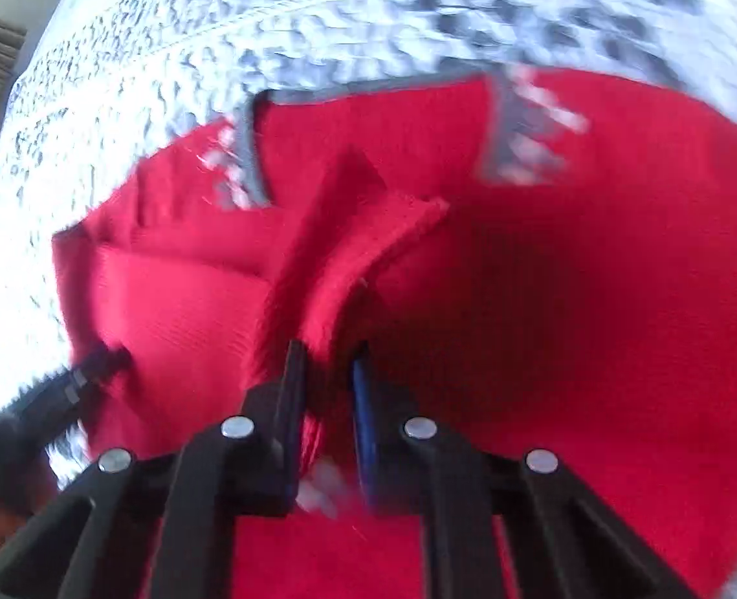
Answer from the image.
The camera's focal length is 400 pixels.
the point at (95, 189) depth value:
11.3 in.
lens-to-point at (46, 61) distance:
15.9 in.
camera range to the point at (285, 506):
2.8 in.
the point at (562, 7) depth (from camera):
6.4 in.
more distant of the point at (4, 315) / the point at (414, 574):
The point at (4, 315).
